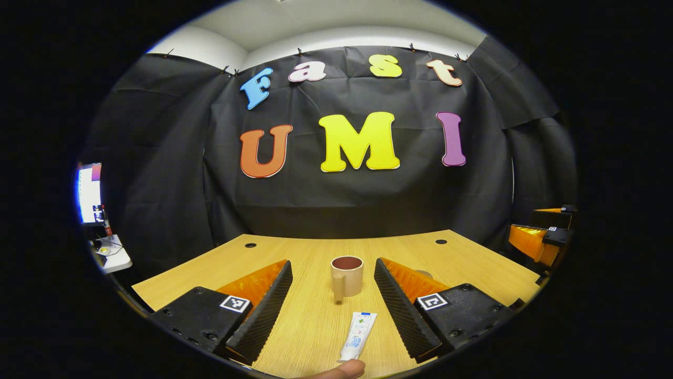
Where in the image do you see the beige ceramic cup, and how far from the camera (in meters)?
(347, 276), 0.307 meters

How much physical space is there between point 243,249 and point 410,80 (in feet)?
4.181

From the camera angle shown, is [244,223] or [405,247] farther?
[244,223]

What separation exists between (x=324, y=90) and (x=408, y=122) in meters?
0.451

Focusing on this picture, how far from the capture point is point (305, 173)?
715mm

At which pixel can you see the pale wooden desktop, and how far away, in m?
(462,258), 0.398 m

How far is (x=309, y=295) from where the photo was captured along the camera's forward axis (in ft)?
1.077

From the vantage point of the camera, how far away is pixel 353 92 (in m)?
0.682

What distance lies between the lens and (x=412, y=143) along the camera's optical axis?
26.17 inches

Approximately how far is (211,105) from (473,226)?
67.04 inches

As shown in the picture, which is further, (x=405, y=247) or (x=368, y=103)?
(x=368, y=103)

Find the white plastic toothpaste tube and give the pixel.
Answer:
(358,328)

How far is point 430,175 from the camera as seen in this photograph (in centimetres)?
65.7

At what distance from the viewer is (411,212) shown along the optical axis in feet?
2.279

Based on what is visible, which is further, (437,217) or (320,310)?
(437,217)

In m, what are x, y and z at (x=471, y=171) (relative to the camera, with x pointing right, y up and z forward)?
(0.666, 0.125, 0.609)

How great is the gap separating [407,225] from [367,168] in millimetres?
342

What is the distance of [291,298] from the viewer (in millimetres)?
312

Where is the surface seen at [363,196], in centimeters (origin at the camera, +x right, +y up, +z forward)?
(11.8, -0.7, 68.2)

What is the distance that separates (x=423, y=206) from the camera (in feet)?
2.255
